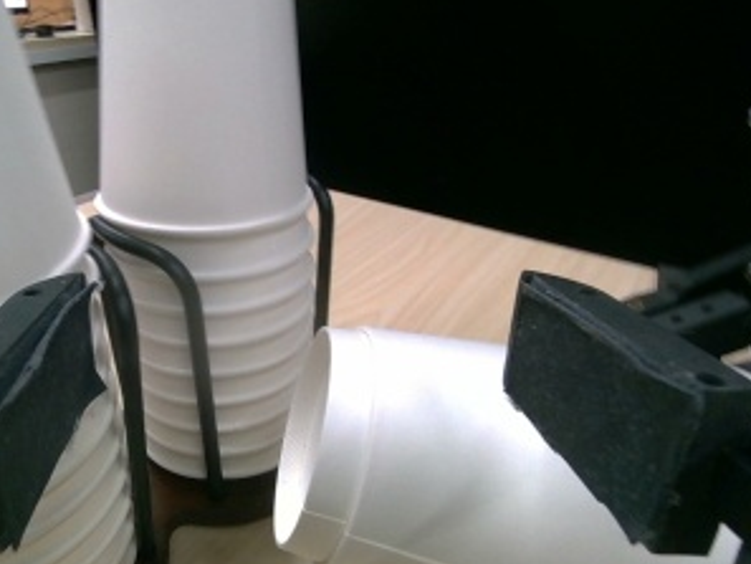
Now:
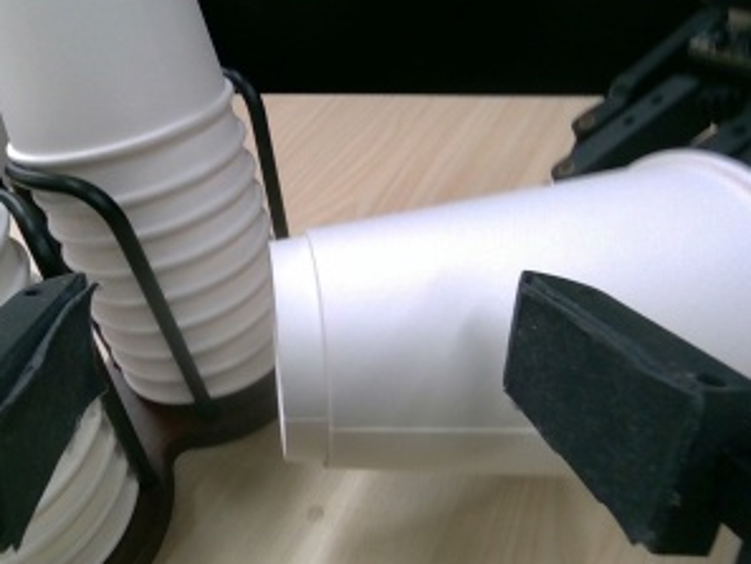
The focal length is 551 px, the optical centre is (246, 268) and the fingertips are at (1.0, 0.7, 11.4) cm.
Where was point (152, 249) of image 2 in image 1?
[212, 326]
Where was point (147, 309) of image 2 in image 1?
[191, 381]
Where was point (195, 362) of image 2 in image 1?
[219, 440]
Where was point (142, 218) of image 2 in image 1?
[211, 297]
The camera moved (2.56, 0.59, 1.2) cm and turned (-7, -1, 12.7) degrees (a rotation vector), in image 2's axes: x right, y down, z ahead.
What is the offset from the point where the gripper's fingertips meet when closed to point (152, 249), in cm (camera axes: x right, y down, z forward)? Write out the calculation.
Same point in image 1: (212, 326)
Lens distortion: small
Without the rotation = (212, 326) rotated by (7, 1, -12.7) degrees = (228, 264)
Shift in x = 228 − 152 = 76 px
Pixels from centre = 228 − 246 = -18 px
Depth = (focal length × move right − pixels from centre × move ahead) / shift = (551 × 2.56 − (-18) × 1.2) / 76 = (1410.56 − (-21.6)) / 76 = 1432.16 / 76 = 18.8 cm
Right of the camera = (x − centre x) × depth / focal length = (152 − 246) × 18.8 / 551 = -3.2 cm
Down from the camera = (y − centre y) × depth / focal length = (249 − 268) × 18.8 / 551 = -0.6 cm
Offset = (right, down, depth) − fingertips = (-3.2, -0.6, 18.8) − (1.0, 0.7, 11.4) = (-4.2, -1.3, 7.4) cm
Is that point where the fingertips would close? no
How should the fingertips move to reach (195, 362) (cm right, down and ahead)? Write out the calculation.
Same point in image 1: (219, 440)
Lens distortion: small
Without the rotation = (219, 440) rotated by (7, 1, -12.7) degrees = (259, 370)
Shift in x = 259 − 195 = 64 px
Pixels from centre = 259 − 246 = 13 px
Depth = (focal length × move right − pixels from centre × move ahead) / shift = (551 × 2.56 − 13 × 1.2) / 64 = (1410.56 − 15.6) / 64 = 1394.96 / 64 = 21.8 cm
Right of the camera = (x − centre x) × depth / focal length = (195 − 246) × 21.8 / 551 = -2.0 cm
Down from the camera = (y − centre y) × depth / focal length = (362 − 268) × 21.8 / 551 = 3.7 cm
Offset = (right, down, depth) − fingertips = (-2.0, 3.7, 21.8) − (1.0, 0.7, 11.4) = (-3.0, 3.0, 10.4) cm
Is that point where the fingertips would close? no
